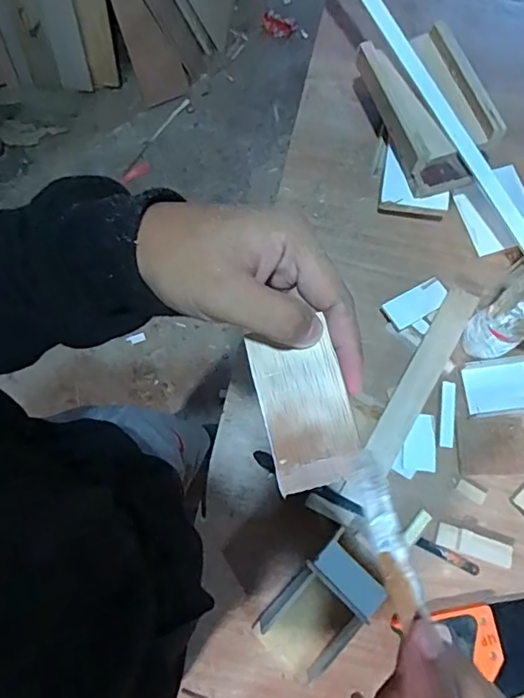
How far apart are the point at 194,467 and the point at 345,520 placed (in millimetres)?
292

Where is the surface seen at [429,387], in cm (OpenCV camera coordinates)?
(22.6, 5.2, 72.9)

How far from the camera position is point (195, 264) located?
0.249m

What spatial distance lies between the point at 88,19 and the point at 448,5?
1169 millimetres

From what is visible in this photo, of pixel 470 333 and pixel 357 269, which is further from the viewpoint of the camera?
pixel 357 269

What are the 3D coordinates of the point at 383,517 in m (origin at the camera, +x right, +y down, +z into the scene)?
(0.052, 0.072, 0.231)

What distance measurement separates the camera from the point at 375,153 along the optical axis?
0.836 m

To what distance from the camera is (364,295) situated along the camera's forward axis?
2.586ft

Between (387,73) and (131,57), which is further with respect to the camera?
(131,57)

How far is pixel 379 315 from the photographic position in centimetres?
77.5

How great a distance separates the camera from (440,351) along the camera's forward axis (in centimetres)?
74.1

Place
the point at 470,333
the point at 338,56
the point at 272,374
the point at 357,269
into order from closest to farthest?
1. the point at 272,374
2. the point at 470,333
3. the point at 357,269
4. the point at 338,56

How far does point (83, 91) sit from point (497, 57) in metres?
1.390

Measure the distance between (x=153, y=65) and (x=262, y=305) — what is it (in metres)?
1.815

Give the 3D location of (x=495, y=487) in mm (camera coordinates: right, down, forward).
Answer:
(308, 183, 712)

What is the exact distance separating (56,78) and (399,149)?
139.7 centimetres

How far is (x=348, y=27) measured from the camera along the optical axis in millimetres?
939

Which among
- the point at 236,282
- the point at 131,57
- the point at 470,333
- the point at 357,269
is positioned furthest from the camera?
the point at 131,57

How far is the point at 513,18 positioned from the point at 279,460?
102.9cm

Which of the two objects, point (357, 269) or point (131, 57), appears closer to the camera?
point (357, 269)

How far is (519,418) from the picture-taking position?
0.734 meters

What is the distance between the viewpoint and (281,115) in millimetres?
1753

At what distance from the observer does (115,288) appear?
0.274 meters
